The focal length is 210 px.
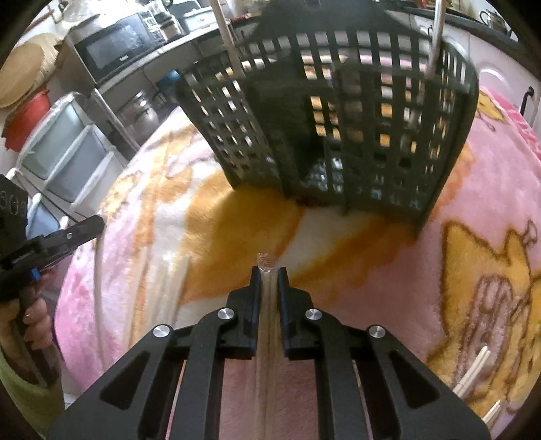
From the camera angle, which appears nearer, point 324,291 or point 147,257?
point 324,291

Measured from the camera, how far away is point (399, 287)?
4.35 inches

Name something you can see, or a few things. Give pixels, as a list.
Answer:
- wrapped straw [266,304]

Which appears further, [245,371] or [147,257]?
[147,257]

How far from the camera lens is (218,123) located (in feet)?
0.45

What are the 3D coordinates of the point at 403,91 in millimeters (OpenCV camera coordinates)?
(57, -55, 61)

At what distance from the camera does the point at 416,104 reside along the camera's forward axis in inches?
2.42

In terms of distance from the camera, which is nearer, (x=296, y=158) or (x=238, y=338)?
(x=238, y=338)

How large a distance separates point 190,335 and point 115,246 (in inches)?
9.36

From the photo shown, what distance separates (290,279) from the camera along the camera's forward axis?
0.14m

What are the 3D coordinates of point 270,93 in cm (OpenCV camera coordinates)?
(0.1, -6.9, 9.6)

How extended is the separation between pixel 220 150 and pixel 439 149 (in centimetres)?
15.7

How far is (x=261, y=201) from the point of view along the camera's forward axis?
18.2cm

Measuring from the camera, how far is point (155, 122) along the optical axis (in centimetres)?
78.0

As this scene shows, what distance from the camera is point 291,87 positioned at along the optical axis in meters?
0.09

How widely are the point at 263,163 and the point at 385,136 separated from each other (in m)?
0.09

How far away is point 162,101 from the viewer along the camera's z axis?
40.20 inches
